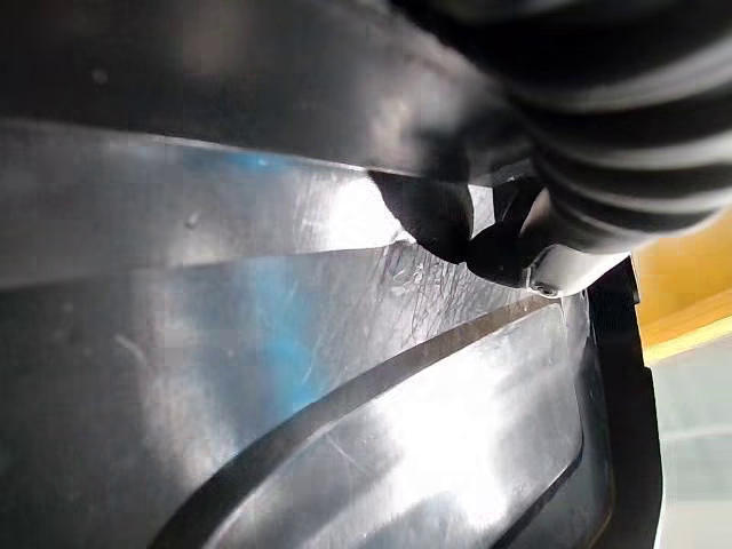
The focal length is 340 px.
**Estimate the real-world distance between the housing seen at column 343, row 378 and pixel column 62, row 442. (Unit: inches)**
2.7 inches.

**how far away is pixel column 530, row 343 from pixel column 593, row 113
(Unit: inches)**
4.1 inches.

**How much distance separates the camera from pixel column 508, row 263? (Unit: inches)**
4.1 inches.

**By what amount is pixel column 413, row 472 deeper than pixel column 554, row 174? (Unit: inches)**
1.3 inches.

**Depth estimate for the housing seen at column 343, row 378, please. (Unit: inches)**
3.8 inches.

**Find out if pixel column 530, row 343 is farther than 10 inches from the camera**
No.

